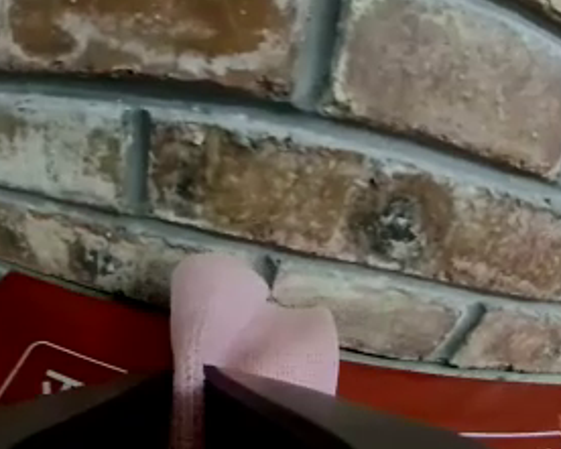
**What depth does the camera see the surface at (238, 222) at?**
I'd estimate 13.3 cm.

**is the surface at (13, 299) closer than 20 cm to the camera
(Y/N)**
Y

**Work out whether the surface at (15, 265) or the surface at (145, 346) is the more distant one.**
The surface at (15, 265) is the more distant one.

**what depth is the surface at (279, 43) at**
It's roughly 10.1 cm from the lens.

